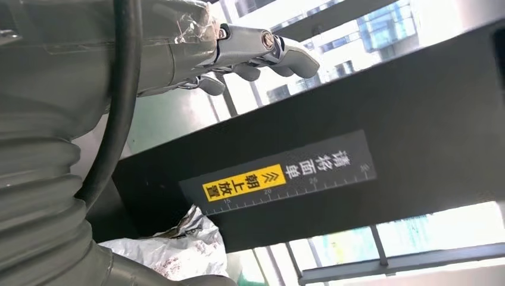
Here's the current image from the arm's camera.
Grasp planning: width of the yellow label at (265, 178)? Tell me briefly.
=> I'd estimate 2.1 cm.
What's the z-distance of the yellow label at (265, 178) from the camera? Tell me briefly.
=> The yellow label at (265, 178) sits about 26.3 cm away.
